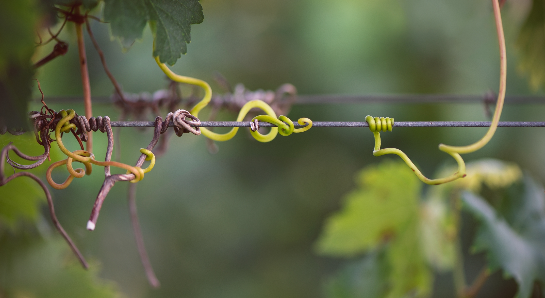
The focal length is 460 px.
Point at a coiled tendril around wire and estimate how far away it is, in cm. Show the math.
Position in the image: (241, 113)
Endpoints: (155, 60), (307, 130)
Size in pixels = √((307 − 155)² + (130 − 60)²) = 167 px
Real size ≈ 5.6 cm
Depth = focal length × real size ÷ size in pixels = 460 × 5.6 ÷ 167 = 15.4 cm
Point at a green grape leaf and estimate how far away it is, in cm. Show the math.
Position in the image: (372, 210)
Endpoints: (327, 254), (412, 172)
Size in pixels = √((412 − 327)² + (254 − 172)²) = 118 px
Real size ≈ 7.5 cm
Depth = focal length × real size ÷ size in pixels = 460 × 7.5 ÷ 118 = 29.2 cm
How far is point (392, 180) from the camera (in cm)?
29.0
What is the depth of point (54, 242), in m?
0.256
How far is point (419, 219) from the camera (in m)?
0.287
